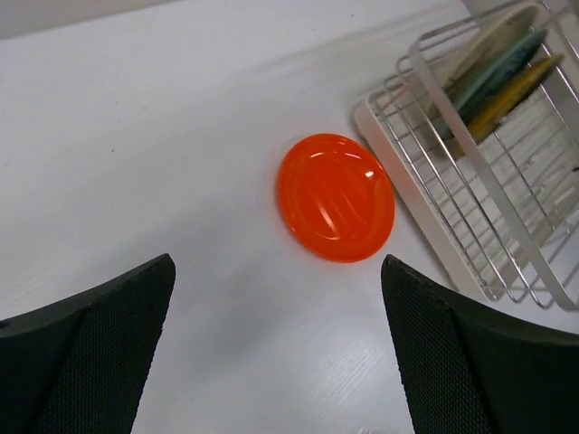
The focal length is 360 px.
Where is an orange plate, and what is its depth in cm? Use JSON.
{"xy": [335, 189], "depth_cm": 41.0}
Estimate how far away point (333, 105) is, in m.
0.451
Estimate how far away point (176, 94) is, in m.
0.366
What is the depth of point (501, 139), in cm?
53.6
